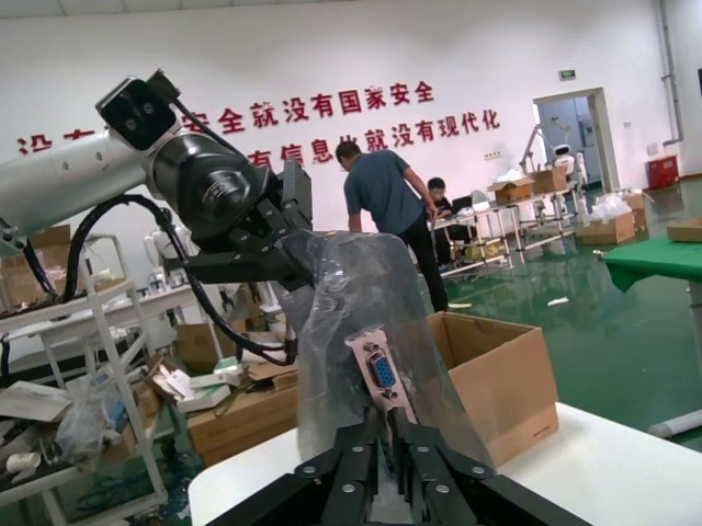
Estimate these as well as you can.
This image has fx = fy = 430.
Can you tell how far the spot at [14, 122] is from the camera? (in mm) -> About 4041 millimeters
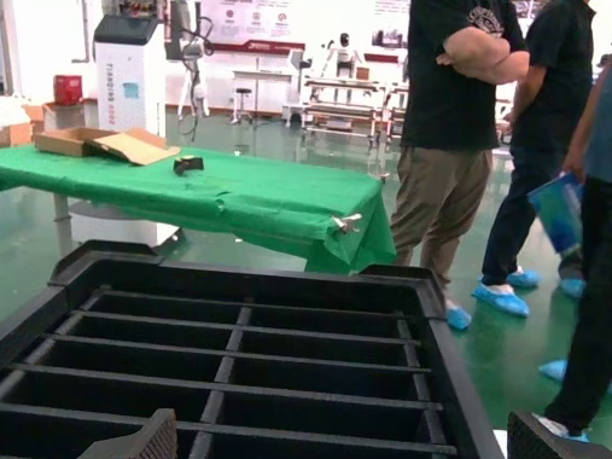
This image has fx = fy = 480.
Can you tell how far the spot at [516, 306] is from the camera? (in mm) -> About 2137 millimeters
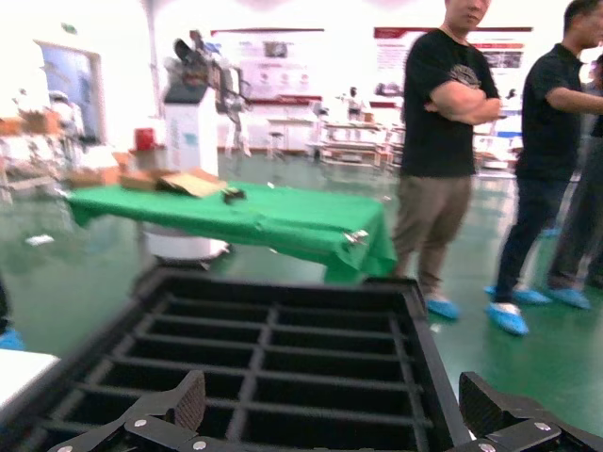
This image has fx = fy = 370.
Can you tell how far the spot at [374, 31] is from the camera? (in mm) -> About 6030 millimeters
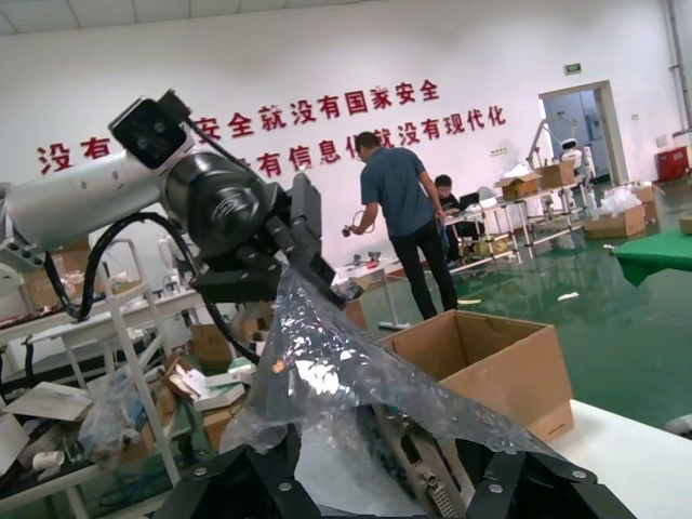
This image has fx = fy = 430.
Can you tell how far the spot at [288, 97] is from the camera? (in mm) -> About 4915 millimeters
